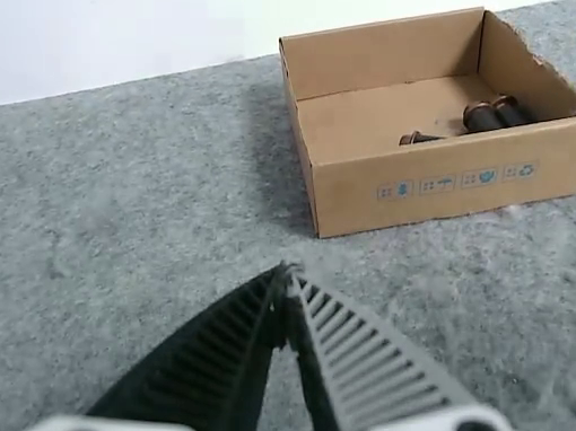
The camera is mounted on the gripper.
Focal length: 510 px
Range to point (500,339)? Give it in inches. 8.7 inches
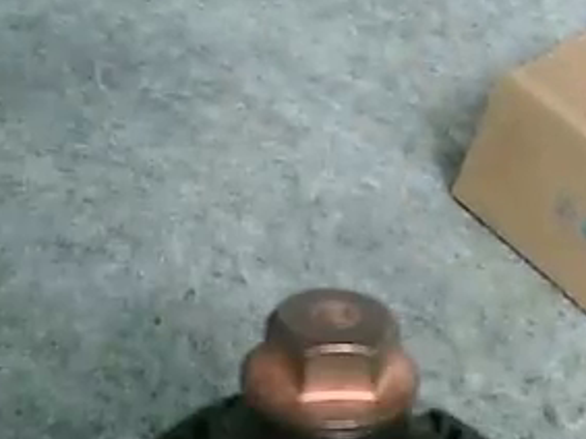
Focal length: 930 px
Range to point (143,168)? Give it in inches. 10.9 inches
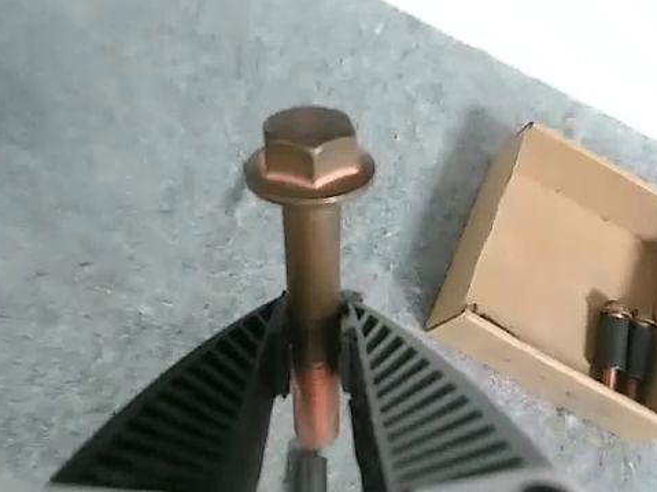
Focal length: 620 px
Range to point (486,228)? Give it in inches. 15.0 inches
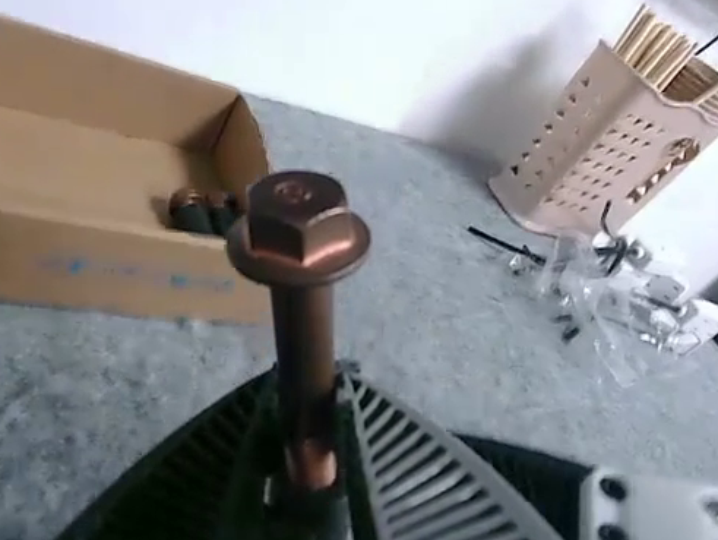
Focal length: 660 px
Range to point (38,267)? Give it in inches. 10.4 inches
